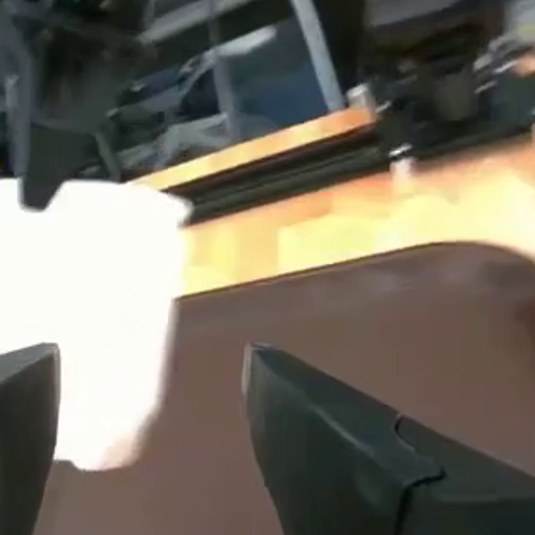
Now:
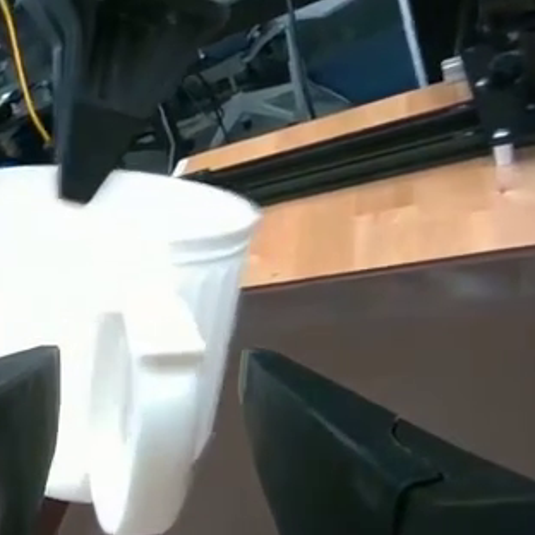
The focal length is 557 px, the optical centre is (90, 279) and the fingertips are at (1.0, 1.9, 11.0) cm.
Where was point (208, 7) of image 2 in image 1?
[136, 46]
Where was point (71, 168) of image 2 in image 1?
[31, 179]
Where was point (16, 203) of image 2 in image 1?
out of view
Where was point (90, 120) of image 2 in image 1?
[44, 138]
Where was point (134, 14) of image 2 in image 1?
[77, 51]
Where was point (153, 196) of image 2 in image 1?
[105, 201]
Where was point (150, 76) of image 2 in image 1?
[94, 100]
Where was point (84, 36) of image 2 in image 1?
[37, 68]
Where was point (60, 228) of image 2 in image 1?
[27, 234]
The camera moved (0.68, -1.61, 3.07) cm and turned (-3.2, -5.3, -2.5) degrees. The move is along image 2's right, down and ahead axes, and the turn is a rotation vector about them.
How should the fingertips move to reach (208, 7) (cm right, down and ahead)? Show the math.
Match in image 1: (136, 46)
Lens distortion: small
Without the rotation = (136, 46) rotated by (3.2, 5.3, 2.5) degrees = (202, 9)
Disparity in x = 202 − 208 = -6 px, too small to triangulate
Depth by eye ≈ 18.2 cm
Right of the camera = (x − centre x) × depth / focal length = (208 − 90) × 18.2 / 557 = 3.9 cm
Down from the camera = (y − centre y) × depth / focal length = (7 − 279) × 18.2 / 557 = -8.9 cm
From the fingertips = (right, down, depth) − fingertips = (3.9, -8.9, 18.2) − (1.0, 1.9, 11.0) = (2.9, -10.8, 7.2) cm
Is that point where the fingertips would close? no
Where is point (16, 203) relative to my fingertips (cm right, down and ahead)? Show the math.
Match in image 1: out of view, so can't triangulate
Depth by eye ≈ 15.0 cm
Right of the camera = (x − centre x) × depth / focal length = (16 − 90) × 15.0 / 557 = -2.0 cm
Down from the camera = (y − centre y) × depth / focal length = (203 − 279) × 15.0 / 557 = -2.0 cm
From the fingertips = (right, down, depth) − fingertips = (-2.0, -2.0, 15.0) − (1.0, 1.9, 11.0) = (-3.0, -3.9, 4.0) cm
Is that point where the fingertips would close? no
